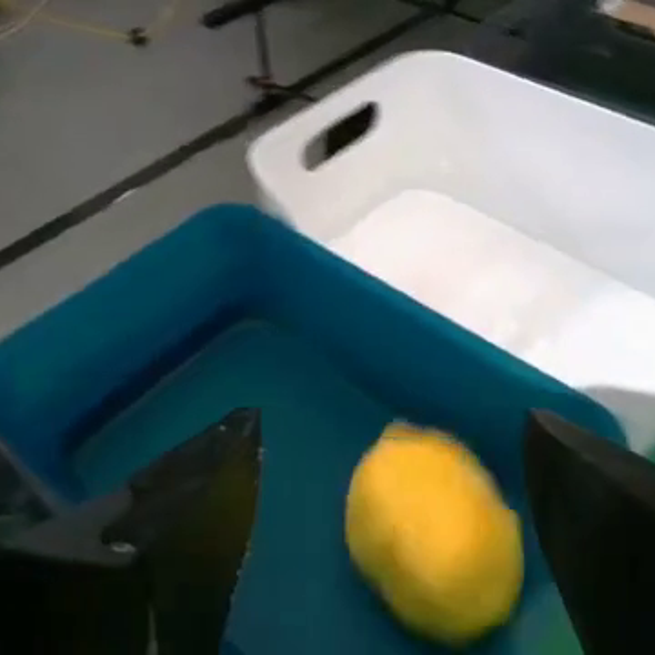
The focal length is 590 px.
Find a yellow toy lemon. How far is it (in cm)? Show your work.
Pixel: (435, 528)
Edges: (369, 584), (495, 485)
Apparent size = √((495 - 369)² + (584 - 485)²) = 160 px
Real size ≈ 5.3 cm
Depth = focal length · real size / apparent size = 590 · 5.3 / 160 = 19.5 cm
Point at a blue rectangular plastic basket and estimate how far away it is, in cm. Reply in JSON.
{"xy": [146, 364], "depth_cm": 25.9}
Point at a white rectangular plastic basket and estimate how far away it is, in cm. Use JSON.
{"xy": [574, 237], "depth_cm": 30.5}
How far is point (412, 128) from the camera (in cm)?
31.3
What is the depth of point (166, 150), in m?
1.768
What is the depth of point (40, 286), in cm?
141.9
